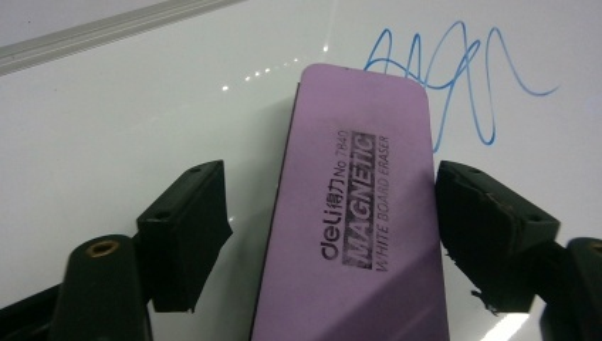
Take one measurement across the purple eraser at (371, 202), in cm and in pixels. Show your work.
True size ≈ 4.4 cm
Edges: (277, 202), (435, 202)
Apparent size = 435 - 277 = 158 px
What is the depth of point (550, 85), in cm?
17.3
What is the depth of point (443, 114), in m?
0.15
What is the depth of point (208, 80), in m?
0.15
